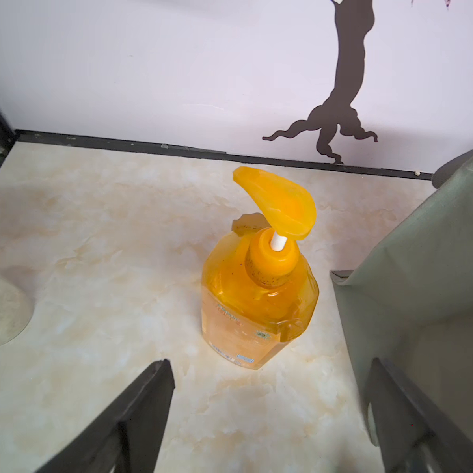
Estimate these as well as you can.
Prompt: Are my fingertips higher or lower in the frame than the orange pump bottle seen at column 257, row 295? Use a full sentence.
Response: In the frame, the fingertips appear lower than the orange pump bottle seen at column 257, row 295.

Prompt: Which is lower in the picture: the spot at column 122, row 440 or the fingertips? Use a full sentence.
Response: The spot at column 122, row 440 is lower in the picture.

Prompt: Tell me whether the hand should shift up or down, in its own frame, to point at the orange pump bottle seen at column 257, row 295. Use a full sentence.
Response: For pointing at the orange pump bottle seen at column 257, row 295, the required vertical shift in the tool frame is down.

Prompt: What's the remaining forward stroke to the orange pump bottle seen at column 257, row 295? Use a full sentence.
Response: The orange pump bottle seen at column 257, row 295 lies ahead of the gripper tips, along the gripper axis, by 0.083 metres.

